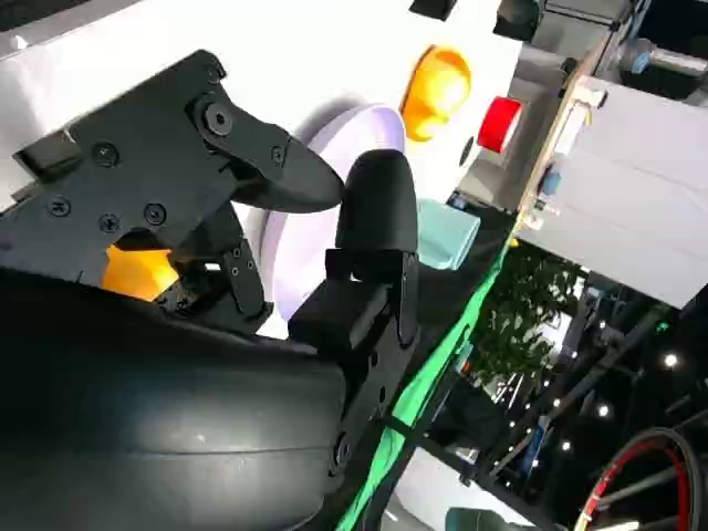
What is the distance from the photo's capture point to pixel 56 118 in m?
0.152

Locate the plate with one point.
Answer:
(360,138)
